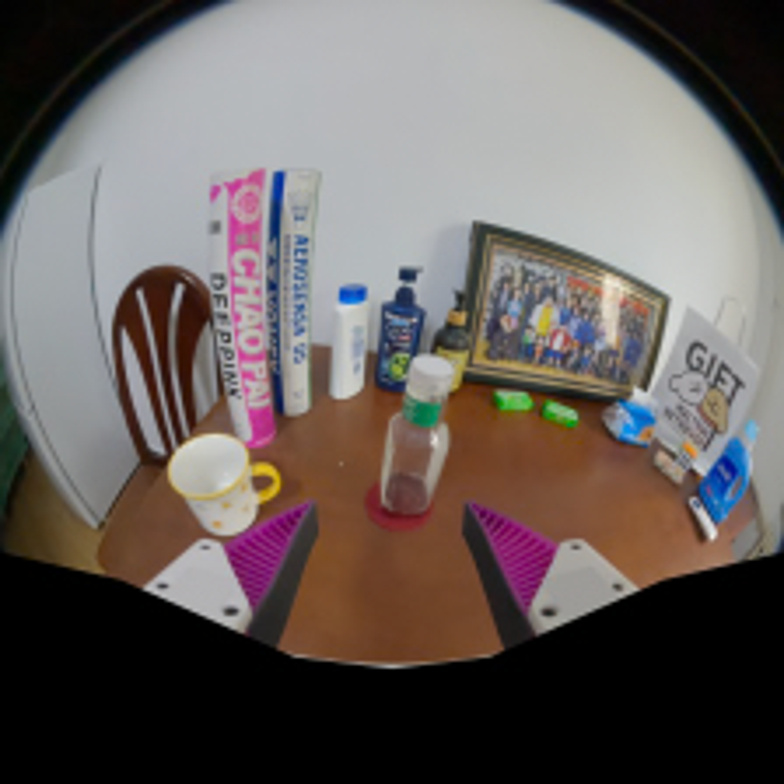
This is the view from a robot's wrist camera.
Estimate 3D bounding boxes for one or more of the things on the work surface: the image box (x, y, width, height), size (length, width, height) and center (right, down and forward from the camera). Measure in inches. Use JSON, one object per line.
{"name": "white yellow mug", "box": [168, 434, 112, 102], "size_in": [4.9, 3.6, 3.5], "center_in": [-7.6, 4.4, 12.0]}

